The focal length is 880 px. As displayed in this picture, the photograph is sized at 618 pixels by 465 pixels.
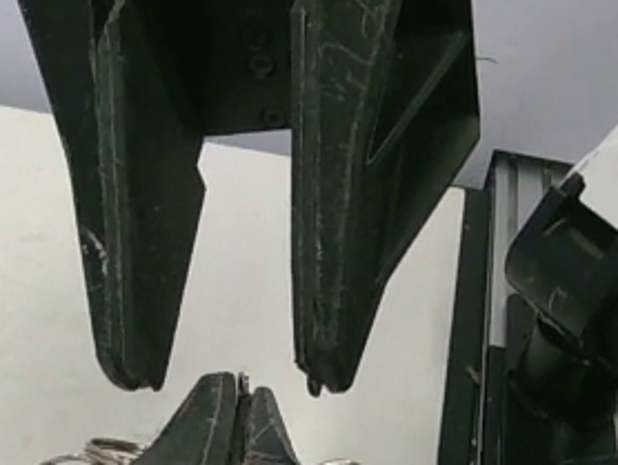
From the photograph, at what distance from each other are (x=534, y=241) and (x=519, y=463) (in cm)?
13.4

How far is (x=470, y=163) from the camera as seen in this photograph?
818 millimetres

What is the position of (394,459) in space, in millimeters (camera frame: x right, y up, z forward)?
(51, -136, 519)

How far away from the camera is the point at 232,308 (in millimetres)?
614

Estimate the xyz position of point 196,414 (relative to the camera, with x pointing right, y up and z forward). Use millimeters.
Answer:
(-16, -26, 122)

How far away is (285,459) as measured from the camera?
104 millimetres

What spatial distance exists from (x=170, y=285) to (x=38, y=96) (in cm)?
74.2

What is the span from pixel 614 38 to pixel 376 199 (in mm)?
637

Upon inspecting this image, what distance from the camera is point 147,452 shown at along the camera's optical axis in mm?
105

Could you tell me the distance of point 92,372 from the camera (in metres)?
0.547

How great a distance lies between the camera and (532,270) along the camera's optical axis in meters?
0.496

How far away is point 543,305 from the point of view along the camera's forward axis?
491 millimetres

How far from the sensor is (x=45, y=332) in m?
0.571

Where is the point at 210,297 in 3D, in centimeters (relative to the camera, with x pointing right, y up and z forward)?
(-7.1, -4.6, 62.1)

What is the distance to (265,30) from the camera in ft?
0.592

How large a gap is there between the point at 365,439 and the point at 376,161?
1.289 feet
